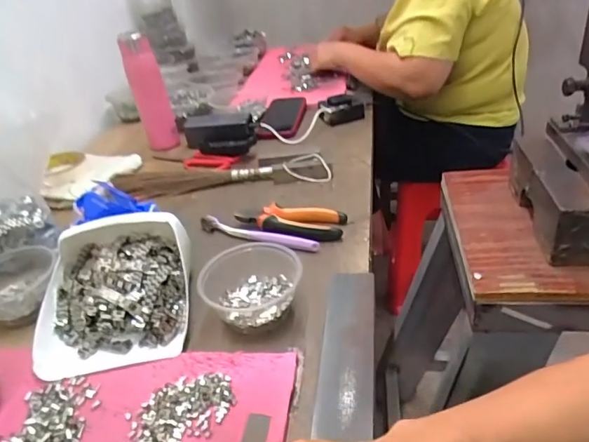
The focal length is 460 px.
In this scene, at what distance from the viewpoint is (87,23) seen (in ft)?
3.543

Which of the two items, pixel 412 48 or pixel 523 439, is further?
pixel 412 48

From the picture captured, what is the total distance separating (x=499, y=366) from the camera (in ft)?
1.927

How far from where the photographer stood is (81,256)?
1.783 feet

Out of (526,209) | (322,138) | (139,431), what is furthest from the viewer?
(322,138)

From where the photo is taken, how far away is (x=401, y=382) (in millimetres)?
1084

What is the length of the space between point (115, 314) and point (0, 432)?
13.5 cm

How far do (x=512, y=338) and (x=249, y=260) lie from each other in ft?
1.089

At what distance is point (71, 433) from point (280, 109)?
2.710 ft

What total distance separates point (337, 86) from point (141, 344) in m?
0.803

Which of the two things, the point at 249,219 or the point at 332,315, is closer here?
the point at 332,315

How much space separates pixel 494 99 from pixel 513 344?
27.00 inches

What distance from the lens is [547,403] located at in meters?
0.320

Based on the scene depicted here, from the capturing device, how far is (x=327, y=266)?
548 mm

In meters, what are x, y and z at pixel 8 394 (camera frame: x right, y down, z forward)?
(-0.267, 0.162, 0.430)

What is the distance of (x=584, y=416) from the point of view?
0.314 meters

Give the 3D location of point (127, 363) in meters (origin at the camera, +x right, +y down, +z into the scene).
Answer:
(-0.163, 0.139, 0.449)

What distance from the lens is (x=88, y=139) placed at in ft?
3.577

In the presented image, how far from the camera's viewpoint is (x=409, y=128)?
44.23 inches

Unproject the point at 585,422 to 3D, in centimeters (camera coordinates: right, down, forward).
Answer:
(19.8, 13.7, 31.3)

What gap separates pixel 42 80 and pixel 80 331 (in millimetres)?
716

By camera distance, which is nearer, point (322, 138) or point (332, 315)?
point (332, 315)

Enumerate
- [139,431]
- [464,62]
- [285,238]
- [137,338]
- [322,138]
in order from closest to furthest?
[139,431], [137,338], [285,238], [322,138], [464,62]
